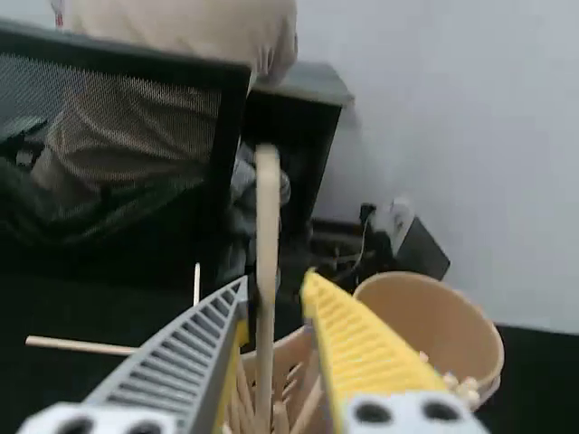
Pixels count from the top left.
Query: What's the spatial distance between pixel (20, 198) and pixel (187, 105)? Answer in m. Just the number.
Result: 0.307
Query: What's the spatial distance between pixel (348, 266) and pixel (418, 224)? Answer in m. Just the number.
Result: 0.388
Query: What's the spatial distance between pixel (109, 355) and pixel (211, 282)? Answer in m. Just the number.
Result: 0.373
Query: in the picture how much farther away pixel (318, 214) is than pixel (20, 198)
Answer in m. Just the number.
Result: 1.090
